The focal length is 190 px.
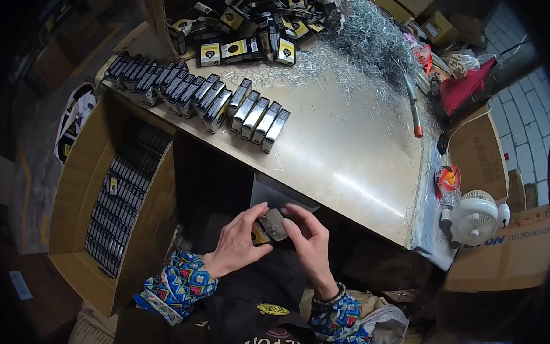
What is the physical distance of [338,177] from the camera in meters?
0.386

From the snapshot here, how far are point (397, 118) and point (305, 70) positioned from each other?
32.2 cm

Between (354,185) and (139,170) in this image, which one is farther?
(139,170)

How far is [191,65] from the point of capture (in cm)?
36.9

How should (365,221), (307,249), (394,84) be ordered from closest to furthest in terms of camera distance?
(307,249)
(365,221)
(394,84)

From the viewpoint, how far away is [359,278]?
775mm

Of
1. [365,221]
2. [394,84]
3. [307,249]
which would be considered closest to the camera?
[307,249]

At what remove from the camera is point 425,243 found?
0.395 m

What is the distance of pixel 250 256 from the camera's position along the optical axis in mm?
303

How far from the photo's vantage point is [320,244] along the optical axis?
0.286 m

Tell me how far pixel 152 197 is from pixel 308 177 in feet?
1.156

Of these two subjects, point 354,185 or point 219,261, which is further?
point 354,185

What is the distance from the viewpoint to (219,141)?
13.69 inches

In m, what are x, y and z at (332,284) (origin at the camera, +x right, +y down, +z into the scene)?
(0.102, 0.203, 0.281)

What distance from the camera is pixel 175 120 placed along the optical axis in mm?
338

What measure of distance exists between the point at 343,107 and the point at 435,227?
1.655 ft

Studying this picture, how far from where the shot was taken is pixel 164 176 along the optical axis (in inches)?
15.48

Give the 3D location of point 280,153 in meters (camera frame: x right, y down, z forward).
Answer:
(0.011, -0.037, 0.368)

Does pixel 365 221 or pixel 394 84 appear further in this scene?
pixel 394 84

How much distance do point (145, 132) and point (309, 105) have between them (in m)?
0.526

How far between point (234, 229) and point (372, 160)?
0.352m

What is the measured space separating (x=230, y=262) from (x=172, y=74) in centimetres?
37.6

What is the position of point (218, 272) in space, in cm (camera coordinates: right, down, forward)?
(-10.2, 18.0, 29.2)
